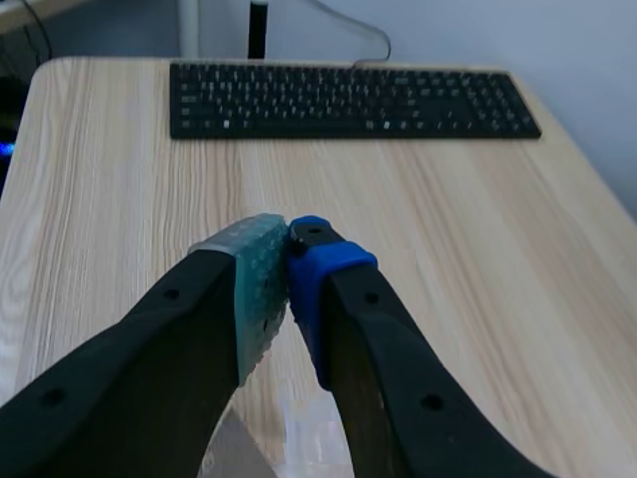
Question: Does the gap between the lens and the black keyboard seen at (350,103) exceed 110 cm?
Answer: no

